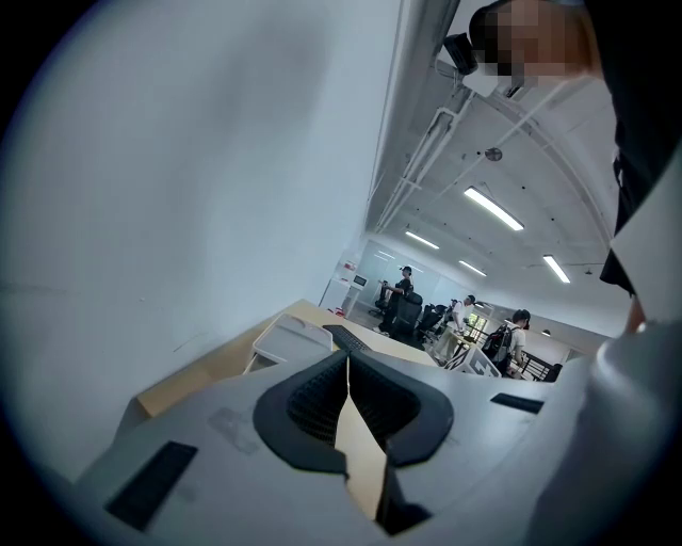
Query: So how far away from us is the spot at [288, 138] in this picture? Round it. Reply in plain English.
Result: About 28 cm.
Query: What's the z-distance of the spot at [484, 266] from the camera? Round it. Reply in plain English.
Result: Around 440 cm.
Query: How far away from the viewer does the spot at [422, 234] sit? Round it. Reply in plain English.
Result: Roughly 469 cm.
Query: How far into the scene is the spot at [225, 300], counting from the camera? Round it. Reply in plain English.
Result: Maybe 33 cm.
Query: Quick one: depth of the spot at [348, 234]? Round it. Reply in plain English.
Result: 199 cm or so.
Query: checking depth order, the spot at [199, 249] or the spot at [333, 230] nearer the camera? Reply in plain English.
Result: the spot at [199, 249]
